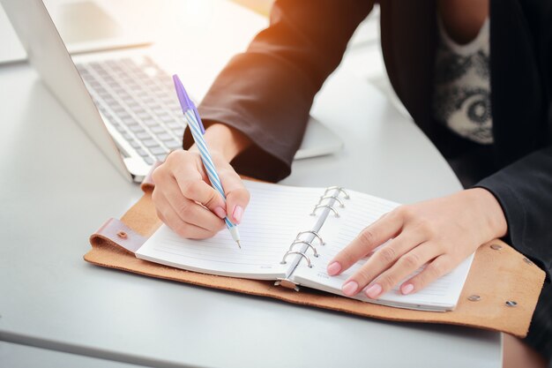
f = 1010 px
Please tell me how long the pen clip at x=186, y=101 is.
5.3 cm
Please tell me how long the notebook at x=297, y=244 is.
24.6 cm
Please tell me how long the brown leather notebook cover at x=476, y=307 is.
33.3 cm
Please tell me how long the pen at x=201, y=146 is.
14.9 cm
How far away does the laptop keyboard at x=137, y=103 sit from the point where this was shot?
102.2 cm
